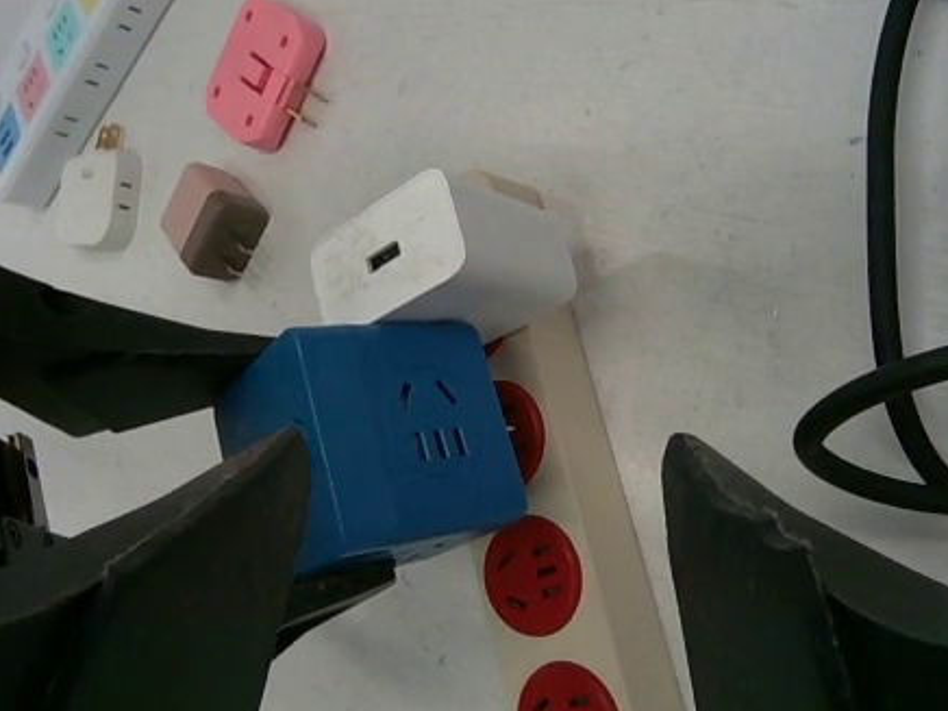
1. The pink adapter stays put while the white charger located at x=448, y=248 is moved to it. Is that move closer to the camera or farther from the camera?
farther
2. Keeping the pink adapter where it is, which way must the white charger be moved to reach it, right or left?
left
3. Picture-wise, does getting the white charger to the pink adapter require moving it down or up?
up
